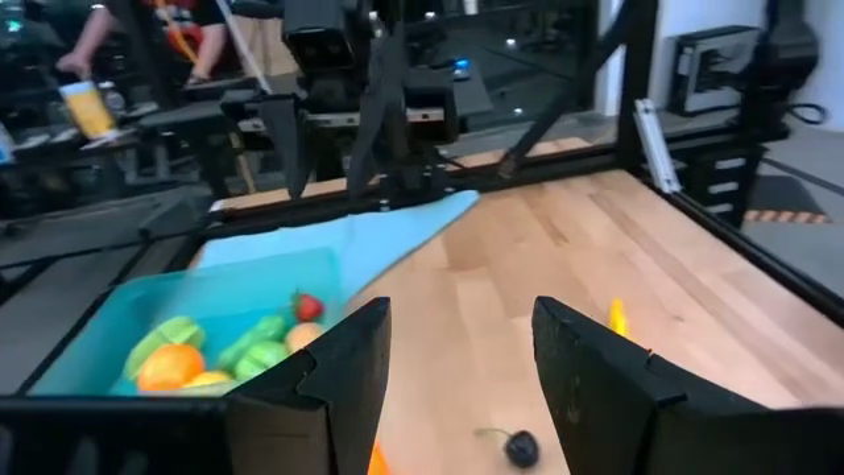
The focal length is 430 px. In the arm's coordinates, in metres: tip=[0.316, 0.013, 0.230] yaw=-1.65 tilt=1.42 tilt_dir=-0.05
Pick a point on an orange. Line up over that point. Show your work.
Orange: pixel (174, 364)
Spot straight below the gripper: below the picture
Gap right in the picture ≈ -0.273 m
Gap up in the picture ≈ 0.199 m
Picture right, in the arm's axes = (cos(yaw), sin(yaw)) = (cos(-1.65), sin(-1.65)) = (-0.079, -0.997)
Picture up, in the arm's axes = (-sin(yaw), cos(yaw)) = (0.997, -0.079)
Move = gap right * picture right + gap up * picture up = -0.273 * (-0.079, -0.997) + 0.199 * (0.997, -0.079) = (0.220, 0.256) m
Goal = tip + move = (0.316, 0.013) + (0.220, 0.256) = (0.536, 0.269) m
Distance to move = sqrt(0.220^2 + 0.256^2) = 0.338 m
Already lined up (within 0.02 m)? 0.338 >= 0.02, so no
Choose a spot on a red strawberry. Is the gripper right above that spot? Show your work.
Red strawberry: pixel (309, 308)
Spot straight below the gripper: below the picture
Gap right in the picture ≈ -0.169 m
Gap up in the picture ≈ 0.283 m
Picture right, in the arm's axes = (cos(yaw), sin(yaw)) = (cos(-1.65), sin(-1.65)) = (-0.079, -0.997)
Picture up, in the arm's axes = (-sin(yaw), cos(yaw)) = (0.997, -0.079)
Move = gap right * picture right + gap up * picture up = -0.169 * (-0.079, -0.997) + 0.283 * (0.997, -0.079) = (0.296, 0.146) m
Goal = tip + move = (0.316, 0.013) + (0.296, 0.146) = (0.612, 0.159) m
Distance to move = sqrt(0.296^2 + 0.146^2) = 0.330 m
Lined up (within 0.02 m)? 0.330 >= 0.02, so no
